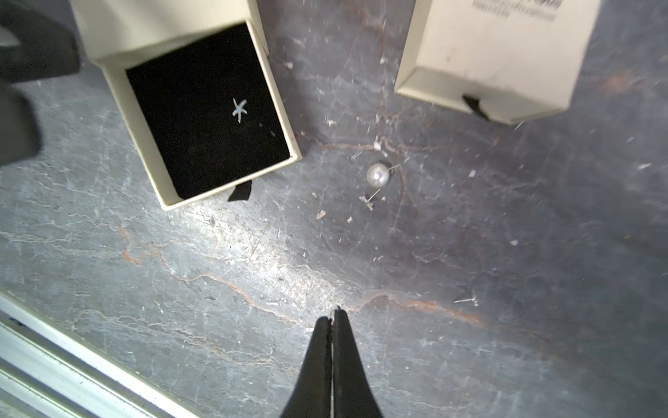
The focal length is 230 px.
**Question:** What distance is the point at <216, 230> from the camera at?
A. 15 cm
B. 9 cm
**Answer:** A. 15 cm

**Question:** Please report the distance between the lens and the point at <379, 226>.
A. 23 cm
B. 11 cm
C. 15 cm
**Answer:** C. 15 cm

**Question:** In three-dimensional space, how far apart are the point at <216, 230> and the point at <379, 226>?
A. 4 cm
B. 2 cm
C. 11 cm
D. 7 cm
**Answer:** C. 11 cm

